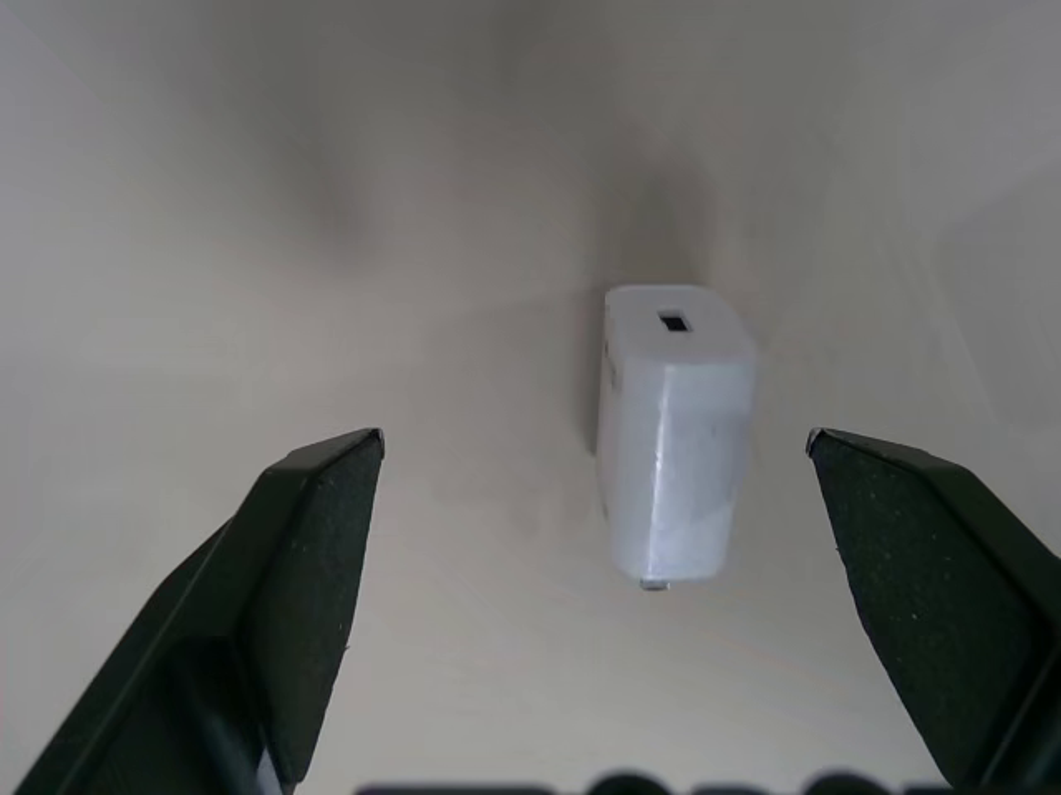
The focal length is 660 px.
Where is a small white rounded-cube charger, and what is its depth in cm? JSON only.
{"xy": [675, 433], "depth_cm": 11.1}
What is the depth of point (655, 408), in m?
0.11
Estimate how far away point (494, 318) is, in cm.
13.5
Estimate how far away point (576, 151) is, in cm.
11.9
